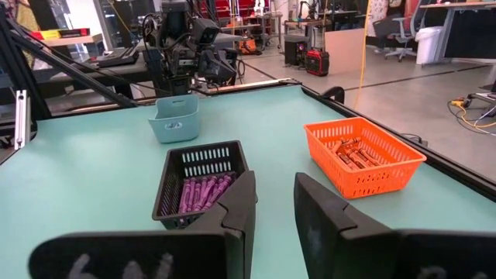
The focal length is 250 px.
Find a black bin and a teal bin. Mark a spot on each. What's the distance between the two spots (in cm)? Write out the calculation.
Black bin: pixel (215, 158), depth ≈ 40.4 cm
Teal bin: pixel (174, 123), depth ≈ 51.7 cm
Gap across the image ≈ 11.9 cm
Depth gap = 51.7 - 40.4 = 11.3 cm
Straight-line distance = √(gap across the image² + depth gap²) = √(11.9² + 11.3²) = 16.4 cm
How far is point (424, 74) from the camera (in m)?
3.590
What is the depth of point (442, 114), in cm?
241.5
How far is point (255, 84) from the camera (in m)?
0.844
